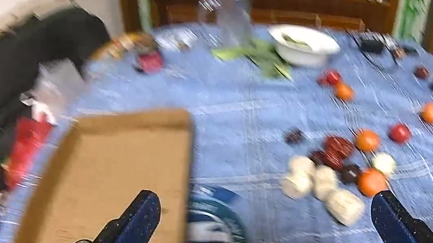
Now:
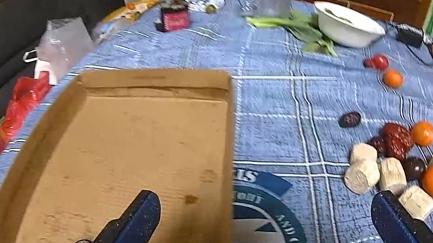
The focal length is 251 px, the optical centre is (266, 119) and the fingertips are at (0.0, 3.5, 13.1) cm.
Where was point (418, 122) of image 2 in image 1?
[362, 131]
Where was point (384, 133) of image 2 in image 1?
[326, 145]
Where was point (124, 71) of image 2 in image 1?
[109, 114]
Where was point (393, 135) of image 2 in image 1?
[331, 147]
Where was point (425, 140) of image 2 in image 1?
[367, 146]
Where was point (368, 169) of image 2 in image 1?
[298, 179]
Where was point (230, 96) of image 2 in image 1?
[192, 128]
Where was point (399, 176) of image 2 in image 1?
[329, 183]
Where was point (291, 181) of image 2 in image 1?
[239, 193]
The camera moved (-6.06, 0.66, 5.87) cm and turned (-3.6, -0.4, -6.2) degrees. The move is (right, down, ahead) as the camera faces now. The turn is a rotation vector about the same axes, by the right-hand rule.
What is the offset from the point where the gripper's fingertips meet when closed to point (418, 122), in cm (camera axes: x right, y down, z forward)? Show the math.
Same point in image 1: (362, 131)
Lens distortion: too large to triangulate
Depth ≈ 27.5 cm
Right of the camera ≈ 19.2 cm
Down from the camera ≈ 0.5 cm
Offset = (right, down, depth) − fingertips = (19.2, 0.5, 27.5) − (0.0, 3.5, 13.1) = (19.2, -3.0, 14.4) cm
If I closed now, would that point be between the fingertips? no
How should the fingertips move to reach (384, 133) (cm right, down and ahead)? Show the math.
Same point in image 1: (326, 145)
Lens distortion: too large to triangulate
Depth ≈ 26.6 cm
Right of the camera ≈ 13.6 cm
Down from the camera ≈ 1.7 cm
Offset = (right, down, depth) − fingertips = (13.6, 1.7, 26.6) − (0.0, 3.5, 13.1) = (13.6, -1.8, 13.5) cm
If I closed now, would that point be between the fingertips? no
